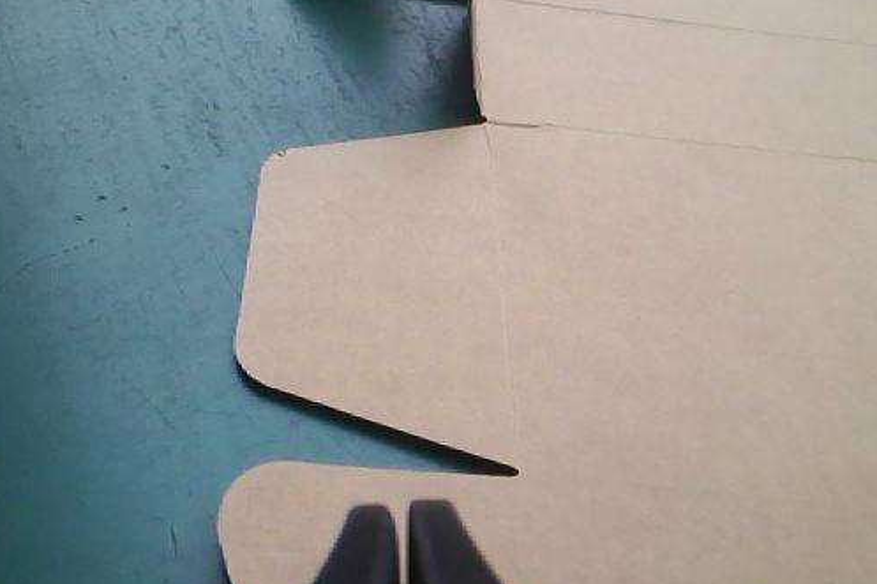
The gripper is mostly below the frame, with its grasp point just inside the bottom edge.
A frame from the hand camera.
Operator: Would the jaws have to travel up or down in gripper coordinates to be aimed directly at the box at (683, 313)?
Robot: down
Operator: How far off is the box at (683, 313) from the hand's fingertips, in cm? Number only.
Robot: 25.7
